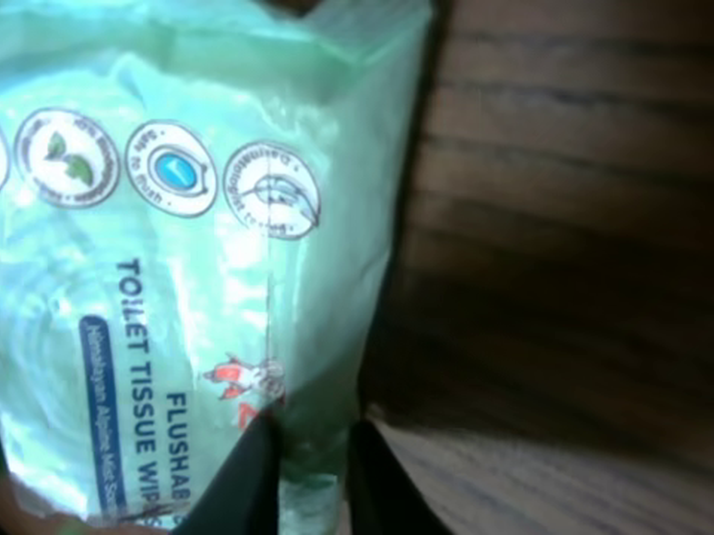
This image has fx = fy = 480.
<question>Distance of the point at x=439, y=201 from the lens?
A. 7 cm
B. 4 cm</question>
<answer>A. 7 cm</answer>
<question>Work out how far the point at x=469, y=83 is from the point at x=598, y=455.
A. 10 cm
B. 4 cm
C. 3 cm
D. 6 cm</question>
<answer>D. 6 cm</answer>
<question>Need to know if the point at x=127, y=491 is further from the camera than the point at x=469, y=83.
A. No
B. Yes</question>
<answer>B. Yes</answer>
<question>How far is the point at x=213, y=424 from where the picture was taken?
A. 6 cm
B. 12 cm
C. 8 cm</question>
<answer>C. 8 cm</answer>
